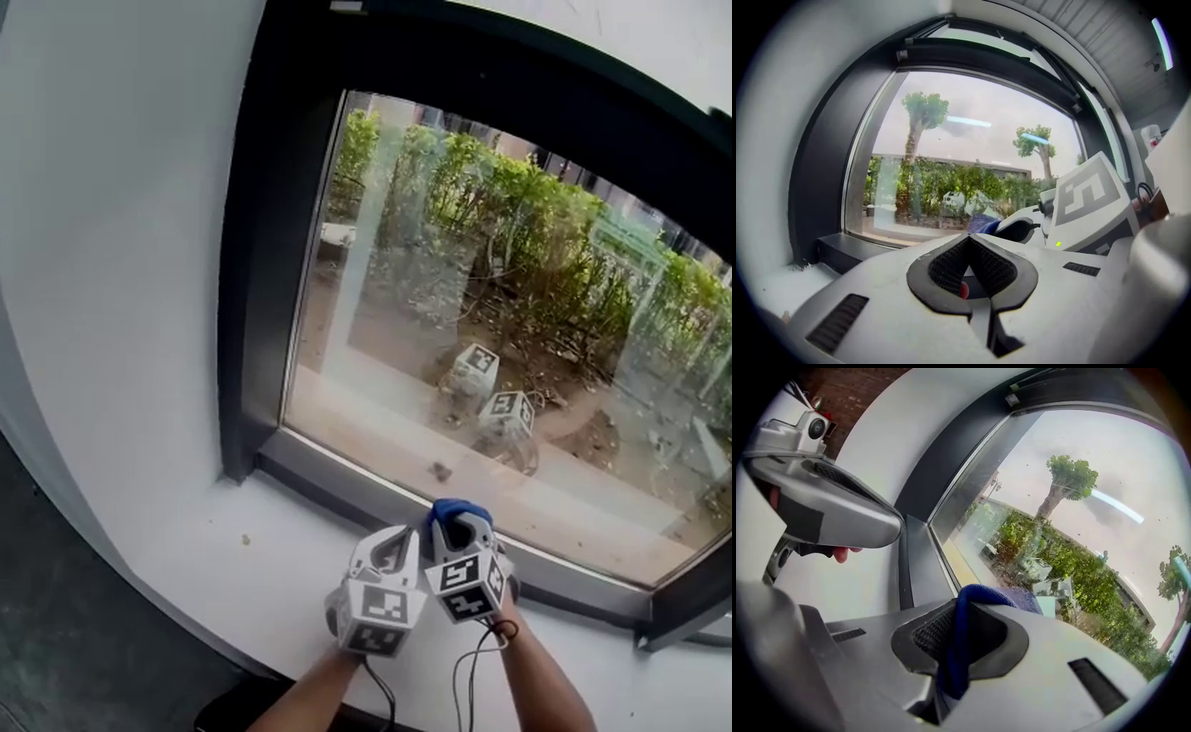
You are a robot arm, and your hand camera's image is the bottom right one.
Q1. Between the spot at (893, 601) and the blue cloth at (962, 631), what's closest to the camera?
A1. The blue cloth at (962, 631)

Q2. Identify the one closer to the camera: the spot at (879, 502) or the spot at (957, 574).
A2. The spot at (879, 502)

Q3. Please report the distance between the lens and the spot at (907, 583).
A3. ~141 mm

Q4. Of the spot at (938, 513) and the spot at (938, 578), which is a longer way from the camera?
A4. The spot at (938, 513)

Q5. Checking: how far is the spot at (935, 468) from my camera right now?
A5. ~285 mm

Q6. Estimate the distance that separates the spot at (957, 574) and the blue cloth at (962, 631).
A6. ~134 mm

